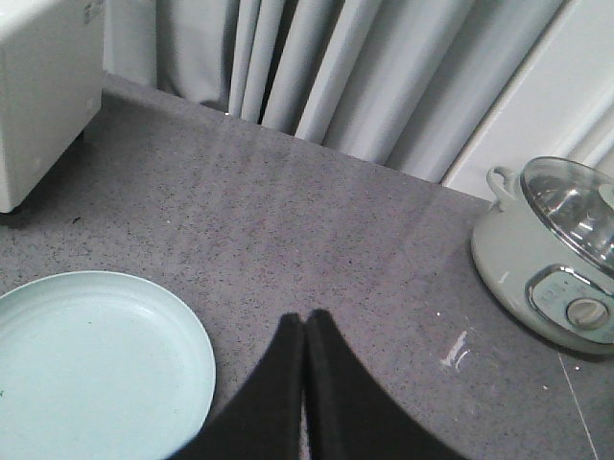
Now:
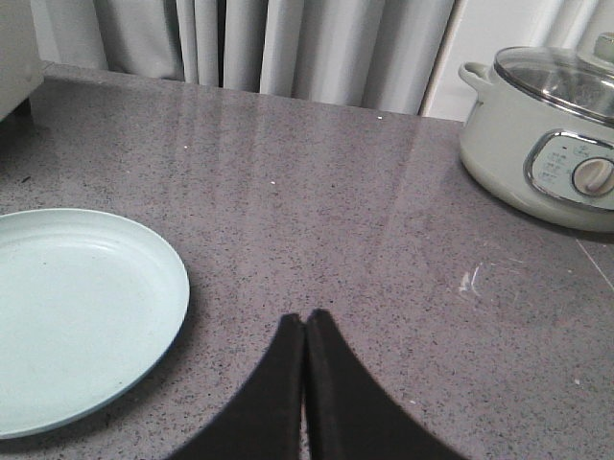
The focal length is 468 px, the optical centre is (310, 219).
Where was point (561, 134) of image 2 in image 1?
[565, 270]
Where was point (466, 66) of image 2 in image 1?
[495, 170]
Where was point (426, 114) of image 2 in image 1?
[447, 184]
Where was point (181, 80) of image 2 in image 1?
[225, 110]
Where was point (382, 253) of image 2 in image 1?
[384, 347]
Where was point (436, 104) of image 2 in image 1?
[460, 179]
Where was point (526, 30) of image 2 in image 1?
[560, 131]
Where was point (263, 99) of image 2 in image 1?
[298, 145]
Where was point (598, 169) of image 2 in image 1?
[591, 308]
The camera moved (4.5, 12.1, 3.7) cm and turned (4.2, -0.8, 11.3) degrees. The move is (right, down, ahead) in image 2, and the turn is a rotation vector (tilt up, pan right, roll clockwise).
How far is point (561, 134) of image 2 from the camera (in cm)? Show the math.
In image 1: (565, 270)
Lens distortion: small
Corrected for the turn = (565, 270) rotated by (-4.2, 0.8, -11.3) degrees = (584, 253)
Parallax in y = 253 - 134 = 119 px
Pixels from centre = 253 - 219 = 34 px
Depth = (focal length · move down - pixels from centre · move ahead) / parallax = (468 · 12.1 - 34 · 3.7) / 119 = (5662.8 - 125.8) / 119 = 5537 / 119 = 46.5 cm
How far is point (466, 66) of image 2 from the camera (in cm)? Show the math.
In image 1: (495, 170)
Lens distortion: small
Corrected for the turn = (495, 170) rotated by (-4.2, 0.8, -11.3) degrees = (491, 168)
Parallax in y = 168 - 66 = 102 px
Pixels from centre = 168 - 219 = -51 px
Depth = (focal length · move down - pixels from centre · move ahead) / parallax = (468 · 12.1 - (-51) · 3.7) / 102 = (5662.8 - (-188.7)) / 102 = 5851.5 / 102 = 57.4 cm
